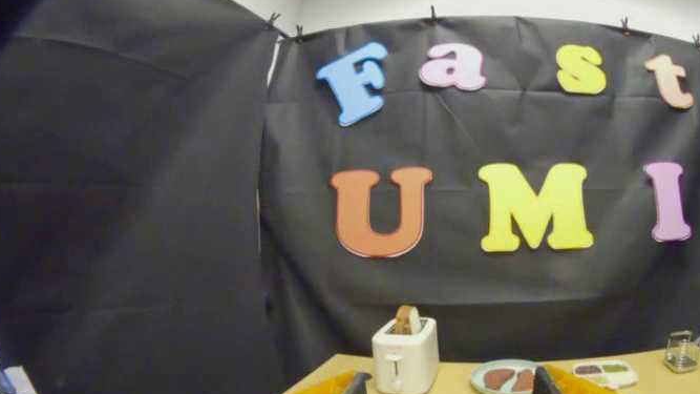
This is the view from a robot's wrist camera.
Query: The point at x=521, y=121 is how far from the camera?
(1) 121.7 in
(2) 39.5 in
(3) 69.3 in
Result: (2)
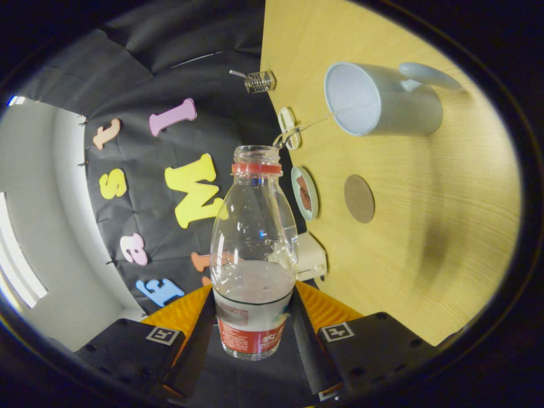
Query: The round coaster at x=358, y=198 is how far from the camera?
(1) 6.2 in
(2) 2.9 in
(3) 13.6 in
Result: (3)
